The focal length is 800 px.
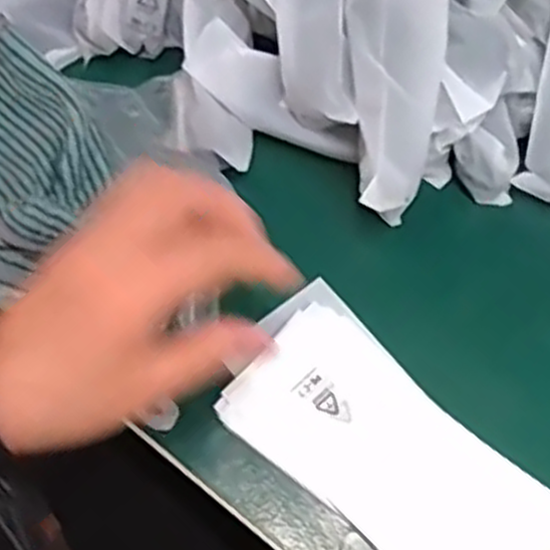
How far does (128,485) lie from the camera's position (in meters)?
0.500

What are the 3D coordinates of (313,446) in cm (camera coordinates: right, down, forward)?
(1.9, 8.5, 39.3)

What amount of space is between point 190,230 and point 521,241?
22.4 cm

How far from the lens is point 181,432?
0.393 m

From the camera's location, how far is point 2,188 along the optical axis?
1.464ft

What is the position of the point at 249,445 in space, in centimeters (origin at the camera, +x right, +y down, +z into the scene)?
(-1.2, 8.4, 39.3)

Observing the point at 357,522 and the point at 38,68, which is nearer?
the point at 357,522

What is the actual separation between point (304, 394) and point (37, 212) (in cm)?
16.3

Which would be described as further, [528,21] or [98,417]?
[528,21]

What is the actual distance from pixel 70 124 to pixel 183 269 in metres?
0.170

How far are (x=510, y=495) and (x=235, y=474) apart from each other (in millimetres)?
135

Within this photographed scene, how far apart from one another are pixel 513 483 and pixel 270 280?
16.3cm

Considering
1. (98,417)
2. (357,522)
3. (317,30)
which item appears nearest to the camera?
(98,417)

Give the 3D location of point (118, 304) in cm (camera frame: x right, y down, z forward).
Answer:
(-5.8, 1.1, 30.2)

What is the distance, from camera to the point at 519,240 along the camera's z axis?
455mm

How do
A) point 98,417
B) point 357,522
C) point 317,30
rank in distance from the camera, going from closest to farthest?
point 98,417 → point 357,522 → point 317,30

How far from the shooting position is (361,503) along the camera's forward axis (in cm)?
38.5

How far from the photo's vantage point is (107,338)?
0.302 m

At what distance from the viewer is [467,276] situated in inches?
18.17

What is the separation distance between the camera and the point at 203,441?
0.392 metres

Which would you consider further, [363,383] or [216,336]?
[363,383]

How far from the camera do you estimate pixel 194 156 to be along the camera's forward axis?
0.445m
